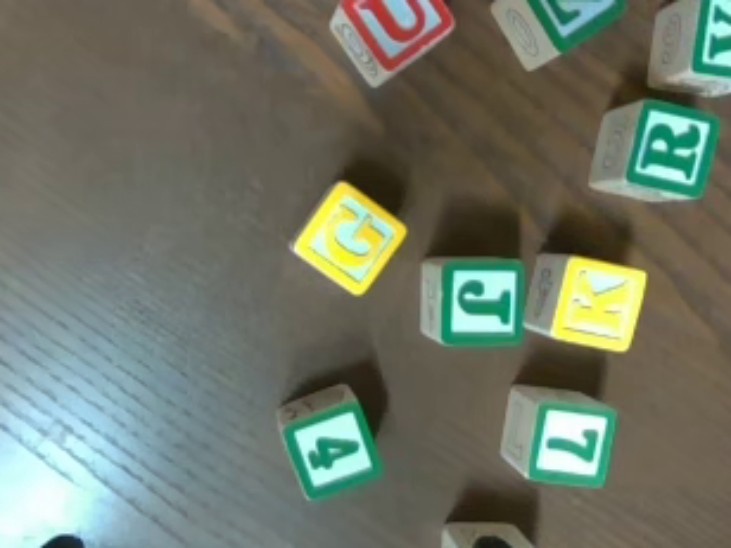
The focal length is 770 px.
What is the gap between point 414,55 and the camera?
272 millimetres

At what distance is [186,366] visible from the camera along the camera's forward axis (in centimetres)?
29.3

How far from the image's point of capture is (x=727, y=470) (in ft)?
1.087

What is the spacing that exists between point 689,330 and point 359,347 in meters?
0.133

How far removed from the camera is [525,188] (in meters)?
0.310

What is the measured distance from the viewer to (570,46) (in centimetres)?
27.9

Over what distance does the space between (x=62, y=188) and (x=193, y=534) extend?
145mm

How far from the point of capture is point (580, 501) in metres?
0.322

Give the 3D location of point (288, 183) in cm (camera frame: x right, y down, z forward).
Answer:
(-3.0, -3.4, 29.5)

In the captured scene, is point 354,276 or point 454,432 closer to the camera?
point 354,276

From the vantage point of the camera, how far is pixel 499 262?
279mm

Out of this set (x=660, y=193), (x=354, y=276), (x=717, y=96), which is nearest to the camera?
(x=354, y=276)

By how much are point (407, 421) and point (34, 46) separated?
0.663ft

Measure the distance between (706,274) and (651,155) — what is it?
0.067 m

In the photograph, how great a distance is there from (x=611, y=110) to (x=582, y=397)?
11.1 cm

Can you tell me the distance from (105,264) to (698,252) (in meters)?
0.233

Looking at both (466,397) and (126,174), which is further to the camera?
(466,397)

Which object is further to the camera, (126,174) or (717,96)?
(717,96)

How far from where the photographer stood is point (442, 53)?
0.991ft

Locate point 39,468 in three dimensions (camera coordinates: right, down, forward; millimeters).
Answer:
(-128, 76, 286)

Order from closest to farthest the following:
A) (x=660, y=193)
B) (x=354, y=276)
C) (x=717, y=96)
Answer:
(x=354, y=276) → (x=660, y=193) → (x=717, y=96)

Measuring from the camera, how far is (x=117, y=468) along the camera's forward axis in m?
0.291

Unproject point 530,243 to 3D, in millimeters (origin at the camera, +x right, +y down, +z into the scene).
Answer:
(63, -12, 312)
